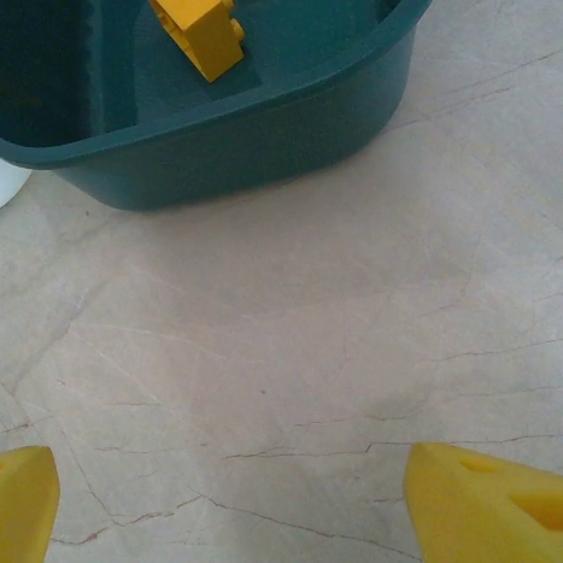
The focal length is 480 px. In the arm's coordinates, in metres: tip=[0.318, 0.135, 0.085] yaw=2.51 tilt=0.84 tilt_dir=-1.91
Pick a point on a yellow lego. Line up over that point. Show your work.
Yellow lego: pixel (201, 27)
Spot straight below the gripper: (296, 463)
Error right in the image ~ -0.022 m
Error up in the image ~ 0.164 m
Image right, in the arm's axes = (cos(yaw), sin(yaw)) = (cos(2.51), sin(2.51)) = (-0.807, 0.590)
Image up, in the arm's axes = (-sin(yaw), cos(yaw)) = (-0.590, -0.807)
Move = error right * image right + error up * image up = -0.022 * (-0.807, 0.590) + 0.164 * (-0.590, -0.807) = (-0.079, -0.145) m
New position = tip + move = (0.318, 0.135) + (-0.079, -0.145) = (0.239, -0.010) m
Distance to move = sqrt((-0.079)**2 + (-0.145)**2) = 0.165 m
Lined up before moving (within 0.02 m)? 0.165 >= 0.02, so no
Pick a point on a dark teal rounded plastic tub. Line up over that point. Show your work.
Dark teal rounded plastic tub: pixel (81, 91)
Spot straight below the gripper: (296, 463)
Error right in the image ~ -0.092 m
Error up in the image ~ 0.171 m
Image right, in the arm's axes = (cos(yaw), sin(yaw)) = (cos(2.51), sin(2.51)) = (-0.807, 0.590)
Image up, in the arm's axes = (-sin(yaw), cos(yaw)) = (-0.590, -0.807)
Move = error right * image right + error up * image up = -0.092 * (-0.807, 0.590) + 0.171 * (-0.590, -0.807) = (-0.027, -0.192) m
New position = tip + move = (0.318, 0.135) + (-0.027, -0.192) = (0.291, -0.057) m
Distance to move = sqrt((-0.027)**2 + (-0.192)**2) = 0.194 m
Lined up before moving (within 0.02 m)? 0.194 >= 0.02, so no
